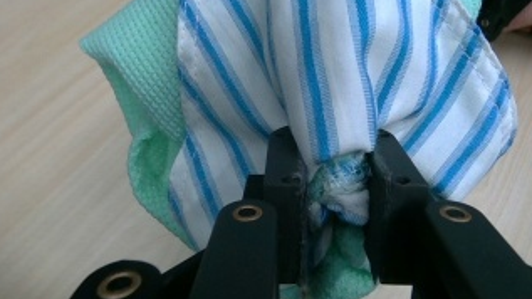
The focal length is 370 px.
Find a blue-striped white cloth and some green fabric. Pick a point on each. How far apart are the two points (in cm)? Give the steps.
Blue-striped white cloth: at (334, 47), depth ≈ 8.7 cm
Green fabric: at (130, 44), depth ≈ 10.5 cm
Gap in the image plane ≈ 5.8 cm
Depth gap = 10.5 - 8.7 = 1.8 cm
Straight-line distance = sqrt(gap in the image plane^2 + depth gap^2) = sqrt(5.8^2 + 1.8^2) = 6.1 cm
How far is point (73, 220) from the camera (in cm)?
22.9
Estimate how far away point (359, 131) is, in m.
0.09
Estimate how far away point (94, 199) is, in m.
0.24
